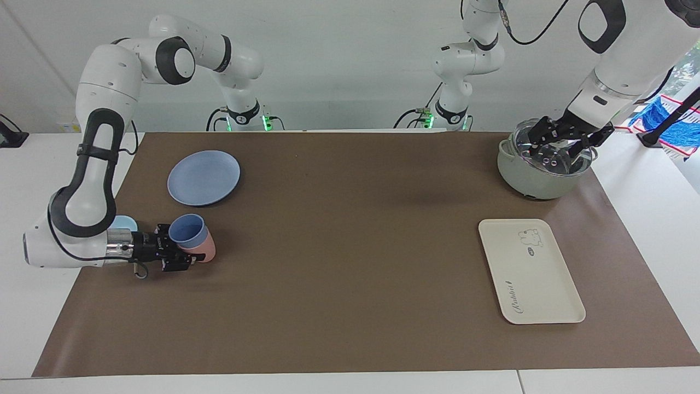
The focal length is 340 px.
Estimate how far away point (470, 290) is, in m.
0.904
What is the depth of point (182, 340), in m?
0.821
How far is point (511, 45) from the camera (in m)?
1.668
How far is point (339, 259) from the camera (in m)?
0.952
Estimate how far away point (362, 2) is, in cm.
147.2
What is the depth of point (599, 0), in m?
0.545
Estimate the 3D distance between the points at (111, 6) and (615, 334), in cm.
213.5
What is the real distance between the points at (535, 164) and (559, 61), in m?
1.094
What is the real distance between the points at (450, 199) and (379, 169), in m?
0.252
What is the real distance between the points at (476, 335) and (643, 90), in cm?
61.9
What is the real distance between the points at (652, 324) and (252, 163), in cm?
123.3
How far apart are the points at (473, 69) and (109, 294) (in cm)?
128.4
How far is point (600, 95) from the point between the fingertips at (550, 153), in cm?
21.1
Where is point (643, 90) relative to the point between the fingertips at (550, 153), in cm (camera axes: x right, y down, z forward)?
1.9, -7.4, -21.6
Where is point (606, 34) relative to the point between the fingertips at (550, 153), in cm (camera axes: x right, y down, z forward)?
-4.4, -16.1, -22.1
